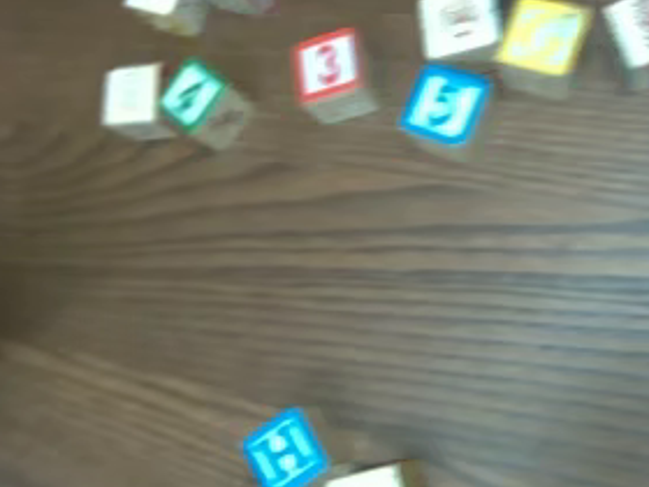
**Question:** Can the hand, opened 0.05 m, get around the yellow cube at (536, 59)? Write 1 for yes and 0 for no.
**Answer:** 1

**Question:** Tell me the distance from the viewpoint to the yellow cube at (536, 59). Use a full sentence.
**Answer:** From the viewpoint of this photo, the yellow cube at (536, 59) is 0.308 m away.

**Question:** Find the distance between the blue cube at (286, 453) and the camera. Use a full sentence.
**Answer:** In camera coordinates, the blue cube at (286, 453) has a depth of 0.322 m.

